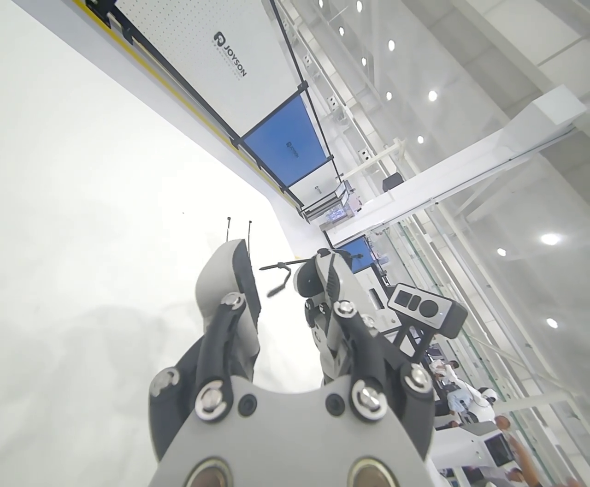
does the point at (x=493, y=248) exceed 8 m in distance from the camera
Nope.
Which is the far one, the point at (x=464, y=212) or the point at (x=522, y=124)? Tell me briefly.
The point at (x=464, y=212) is more distant.
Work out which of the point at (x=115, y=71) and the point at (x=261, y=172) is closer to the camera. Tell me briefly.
The point at (x=115, y=71) is closest.
